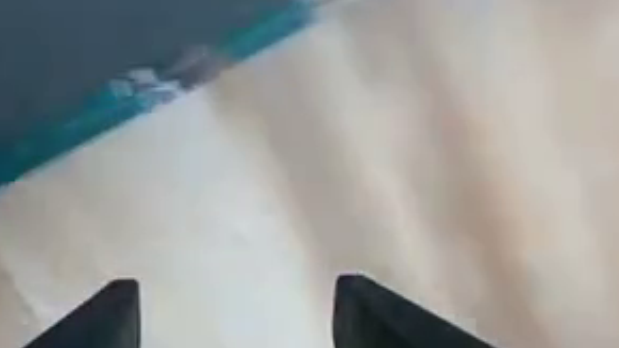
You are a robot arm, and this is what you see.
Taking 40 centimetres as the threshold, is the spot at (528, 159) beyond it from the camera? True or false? False
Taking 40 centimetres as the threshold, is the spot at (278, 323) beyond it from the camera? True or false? False
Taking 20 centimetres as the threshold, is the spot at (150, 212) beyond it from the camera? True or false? False
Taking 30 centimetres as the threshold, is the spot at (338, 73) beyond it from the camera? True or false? False
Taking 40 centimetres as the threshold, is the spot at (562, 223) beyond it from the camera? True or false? False
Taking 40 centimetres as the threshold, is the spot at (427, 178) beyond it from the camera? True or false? False
